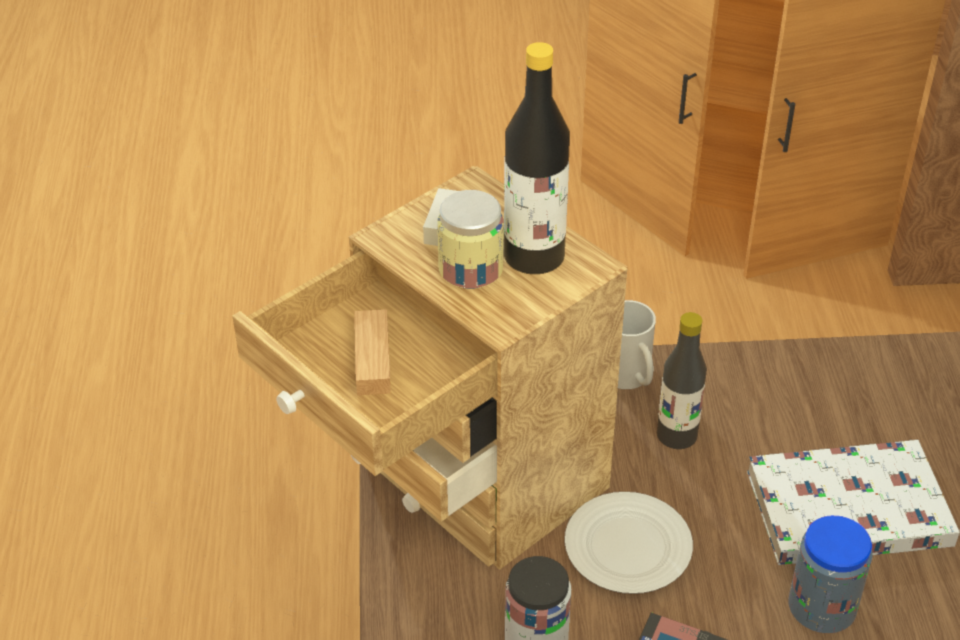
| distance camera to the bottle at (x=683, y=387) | 2.15 meters |
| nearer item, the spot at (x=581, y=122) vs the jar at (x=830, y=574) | the jar at (x=830, y=574) |
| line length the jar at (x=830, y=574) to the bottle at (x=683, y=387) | 0.35 meters |
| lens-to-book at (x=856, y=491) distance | 2.14 meters |
